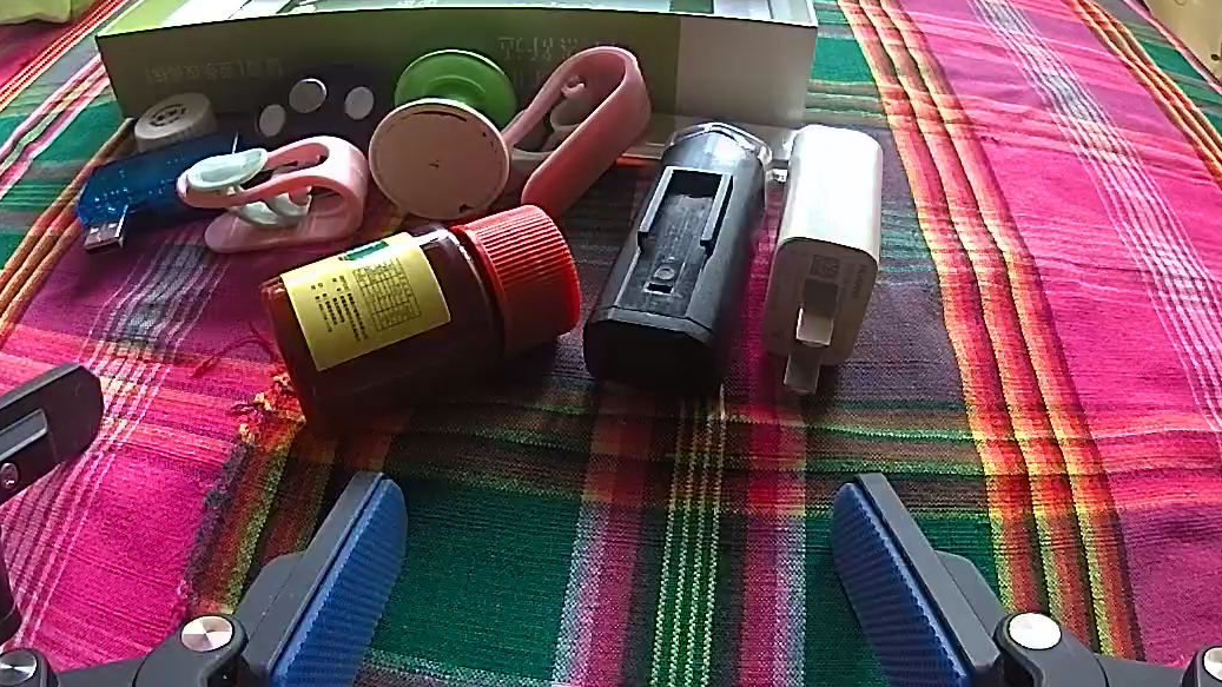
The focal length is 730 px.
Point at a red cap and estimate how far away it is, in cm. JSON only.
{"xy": [526, 276], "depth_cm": 13.1}
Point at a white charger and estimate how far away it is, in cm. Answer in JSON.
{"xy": [831, 248], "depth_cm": 12.6}
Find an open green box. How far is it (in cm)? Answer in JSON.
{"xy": [454, 30], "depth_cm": 19.1}
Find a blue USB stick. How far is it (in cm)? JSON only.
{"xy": [136, 200], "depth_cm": 17.2}
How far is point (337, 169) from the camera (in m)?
0.165
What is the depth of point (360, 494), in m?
0.102
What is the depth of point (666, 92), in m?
0.199
